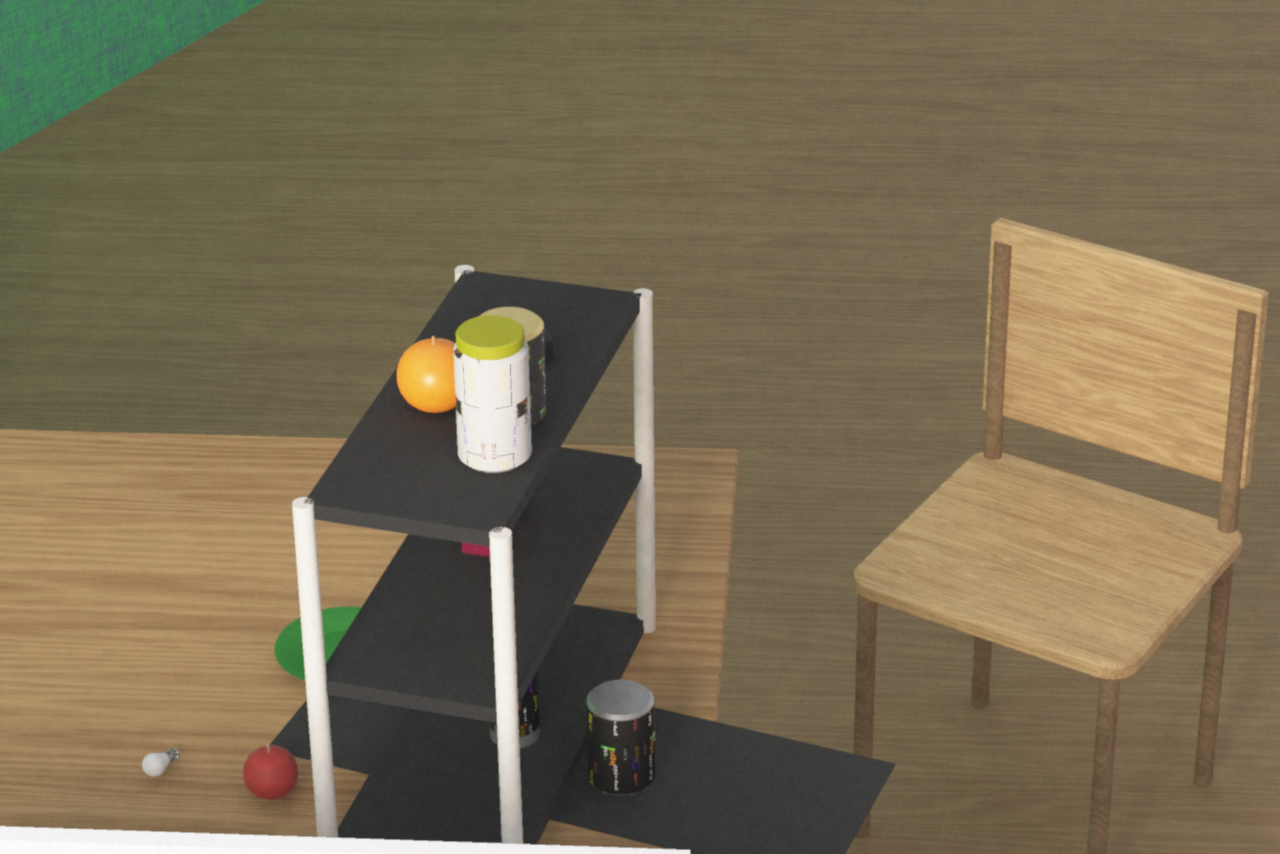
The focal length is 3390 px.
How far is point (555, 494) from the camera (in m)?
3.82
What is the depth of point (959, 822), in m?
5.06
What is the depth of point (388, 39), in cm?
743.5
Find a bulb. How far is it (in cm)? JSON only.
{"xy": [158, 762], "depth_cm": 375.7}
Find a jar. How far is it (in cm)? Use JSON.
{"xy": [492, 394], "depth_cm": 340.0}
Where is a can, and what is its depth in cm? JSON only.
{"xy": [621, 737], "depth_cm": 368.5}
